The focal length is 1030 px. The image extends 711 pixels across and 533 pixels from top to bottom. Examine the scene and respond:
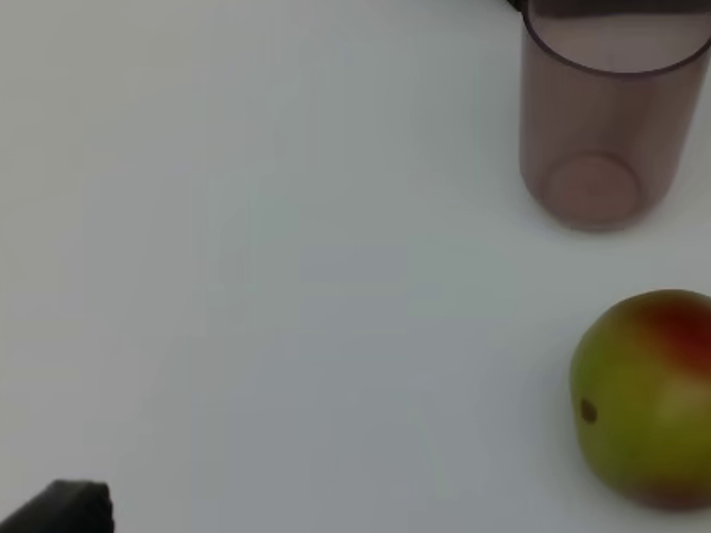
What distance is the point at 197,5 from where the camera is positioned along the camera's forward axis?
1.453 feet

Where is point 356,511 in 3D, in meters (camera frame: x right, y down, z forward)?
(0.000, 0.075, 0.319)

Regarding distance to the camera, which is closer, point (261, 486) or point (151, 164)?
point (261, 486)

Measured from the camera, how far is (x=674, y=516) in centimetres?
31.1

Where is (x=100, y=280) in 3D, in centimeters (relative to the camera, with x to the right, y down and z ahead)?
(-9.0, 0.5, 37.1)

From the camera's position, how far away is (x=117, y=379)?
0.349 meters

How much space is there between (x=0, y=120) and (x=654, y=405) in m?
0.277

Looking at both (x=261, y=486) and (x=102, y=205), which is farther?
(x=102, y=205)

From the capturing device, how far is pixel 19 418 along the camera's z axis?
1.129 ft

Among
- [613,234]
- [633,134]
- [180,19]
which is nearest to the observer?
[633,134]

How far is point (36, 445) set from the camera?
0.338m

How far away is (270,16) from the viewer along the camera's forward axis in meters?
0.437

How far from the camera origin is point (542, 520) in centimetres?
31.3

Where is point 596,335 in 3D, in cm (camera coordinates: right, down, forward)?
(7.0, 2.0, 29.5)

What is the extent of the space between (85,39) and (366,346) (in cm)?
18.9

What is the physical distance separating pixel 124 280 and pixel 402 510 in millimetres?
130

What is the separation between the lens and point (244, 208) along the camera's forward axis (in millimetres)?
384

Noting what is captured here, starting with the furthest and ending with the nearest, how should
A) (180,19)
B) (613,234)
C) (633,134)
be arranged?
(180,19), (613,234), (633,134)

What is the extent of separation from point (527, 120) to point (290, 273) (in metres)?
0.099

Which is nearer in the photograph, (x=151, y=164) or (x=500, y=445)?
(x=500, y=445)

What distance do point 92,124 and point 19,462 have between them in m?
0.140

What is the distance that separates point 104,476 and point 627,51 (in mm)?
219

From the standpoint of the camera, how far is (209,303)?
14.28 inches
